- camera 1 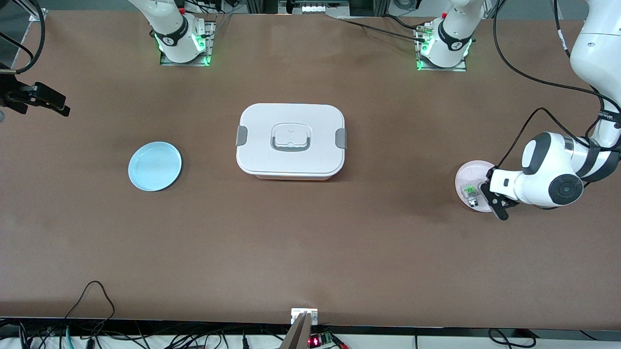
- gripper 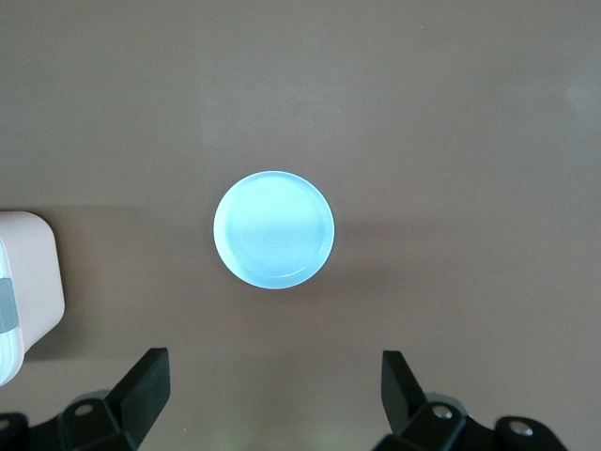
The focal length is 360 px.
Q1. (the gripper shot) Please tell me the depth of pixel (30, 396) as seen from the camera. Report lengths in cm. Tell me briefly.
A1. 62.5 centimetres or so.

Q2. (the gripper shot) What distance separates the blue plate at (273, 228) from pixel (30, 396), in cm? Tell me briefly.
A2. 51.9 centimetres

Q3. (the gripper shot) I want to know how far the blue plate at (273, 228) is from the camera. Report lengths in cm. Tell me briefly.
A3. Roughly 57.3 centimetres from the viewpoint.

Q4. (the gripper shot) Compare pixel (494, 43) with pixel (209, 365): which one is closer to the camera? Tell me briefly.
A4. That's pixel (494, 43).

